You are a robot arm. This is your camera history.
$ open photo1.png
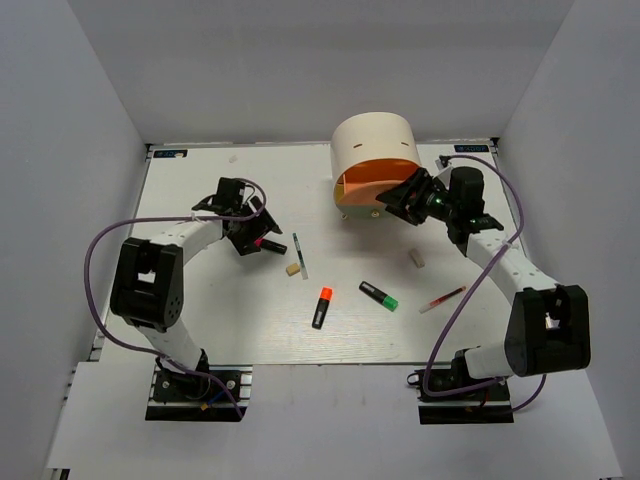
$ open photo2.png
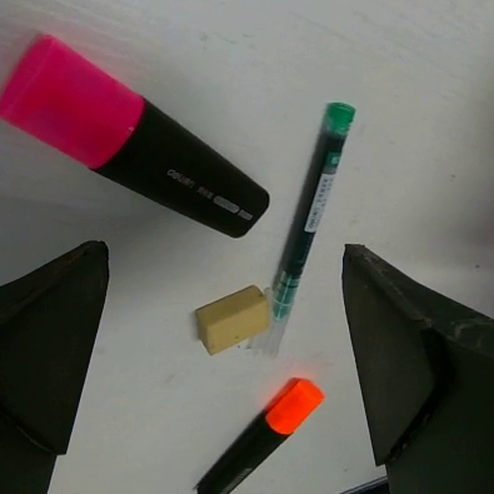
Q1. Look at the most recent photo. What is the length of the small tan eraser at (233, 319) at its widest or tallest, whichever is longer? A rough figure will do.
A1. About 4 cm.

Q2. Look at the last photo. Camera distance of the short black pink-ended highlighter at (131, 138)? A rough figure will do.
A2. It's 15 cm away.

